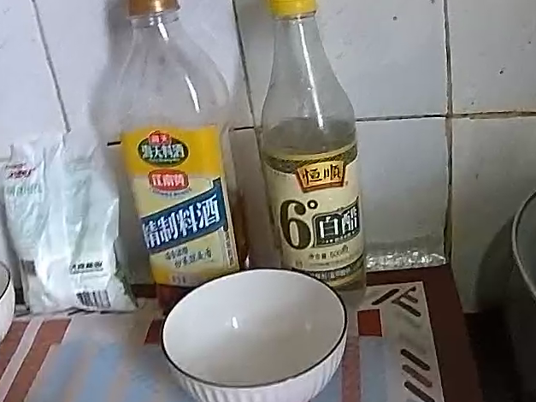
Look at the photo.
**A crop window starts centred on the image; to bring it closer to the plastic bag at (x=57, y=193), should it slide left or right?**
left

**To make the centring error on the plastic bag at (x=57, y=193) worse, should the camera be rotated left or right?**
right

